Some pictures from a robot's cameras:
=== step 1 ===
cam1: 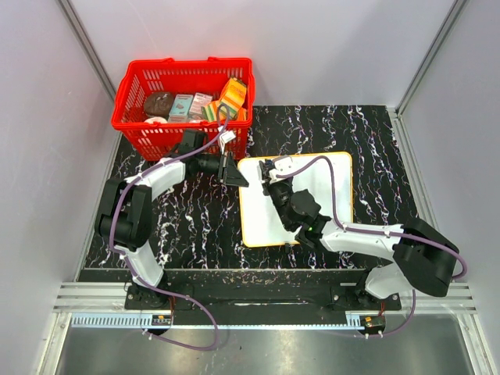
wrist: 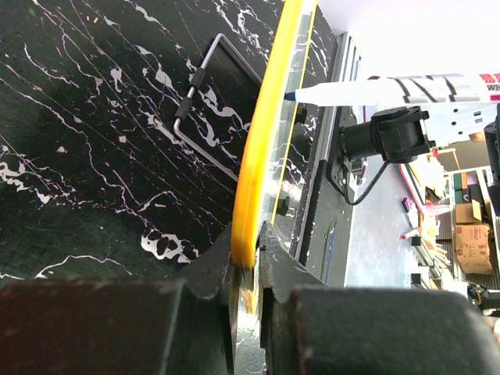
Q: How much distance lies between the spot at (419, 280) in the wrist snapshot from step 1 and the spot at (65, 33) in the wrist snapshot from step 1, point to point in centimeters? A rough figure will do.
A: 90
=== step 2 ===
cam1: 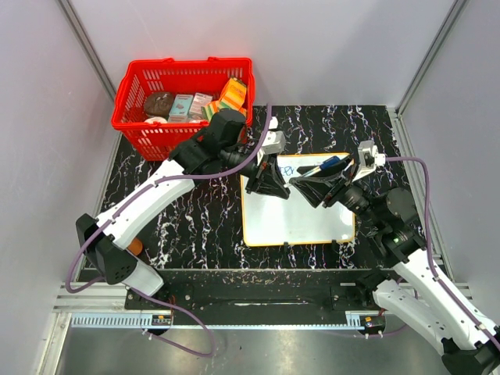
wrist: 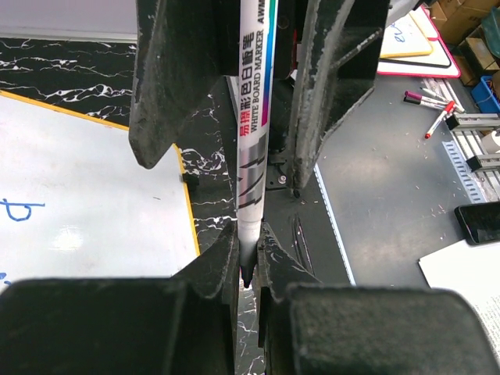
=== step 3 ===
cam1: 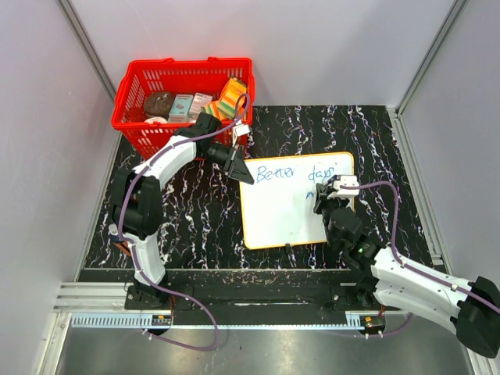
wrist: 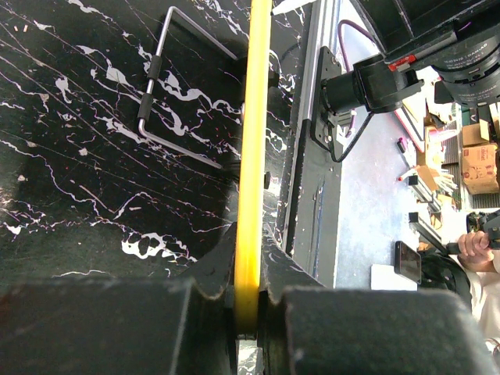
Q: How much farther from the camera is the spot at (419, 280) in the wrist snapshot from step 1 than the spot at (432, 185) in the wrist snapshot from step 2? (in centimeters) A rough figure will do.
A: 18
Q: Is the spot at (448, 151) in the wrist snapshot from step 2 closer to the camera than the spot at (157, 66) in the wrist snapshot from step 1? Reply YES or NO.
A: NO
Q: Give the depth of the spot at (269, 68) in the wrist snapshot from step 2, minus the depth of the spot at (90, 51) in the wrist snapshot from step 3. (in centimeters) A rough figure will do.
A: -17
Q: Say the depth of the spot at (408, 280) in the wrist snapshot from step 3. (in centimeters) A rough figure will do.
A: 76
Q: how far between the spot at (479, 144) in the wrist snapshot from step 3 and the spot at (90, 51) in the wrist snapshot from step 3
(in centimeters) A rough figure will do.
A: 409
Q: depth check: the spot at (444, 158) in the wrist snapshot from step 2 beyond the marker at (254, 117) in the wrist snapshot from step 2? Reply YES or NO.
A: YES
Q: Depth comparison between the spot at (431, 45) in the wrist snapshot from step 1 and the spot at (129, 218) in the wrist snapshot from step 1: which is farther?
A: spot at (431, 45) in the wrist snapshot from step 1
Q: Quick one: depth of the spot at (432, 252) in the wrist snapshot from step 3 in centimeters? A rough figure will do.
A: 103
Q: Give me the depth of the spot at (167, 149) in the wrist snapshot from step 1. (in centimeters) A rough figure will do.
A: 29
